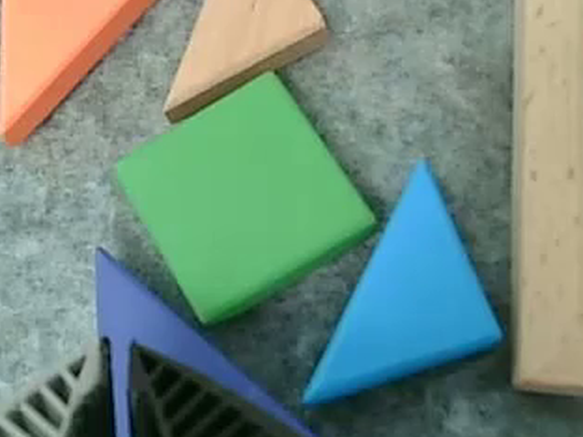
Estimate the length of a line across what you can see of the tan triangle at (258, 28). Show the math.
True size ≈ 2.3 cm
Edge pixels: (202, 7), (314, 50)
Apparent size = √((314 - 202)² + (50 - 7)²) = 120 px
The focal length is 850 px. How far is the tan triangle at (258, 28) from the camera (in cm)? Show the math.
Distance from the camera = focal length × true size / apparent size = 850 × 2.3 / 120 = 16.3 cm
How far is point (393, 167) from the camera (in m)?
0.159
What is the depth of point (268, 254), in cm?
14.6
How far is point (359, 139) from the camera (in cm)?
16.2
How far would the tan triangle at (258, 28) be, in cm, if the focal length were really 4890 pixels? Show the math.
Distance from the camera = focal length × true size / apparent size = 4890 × 2.3 / 120 = 93.7 cm
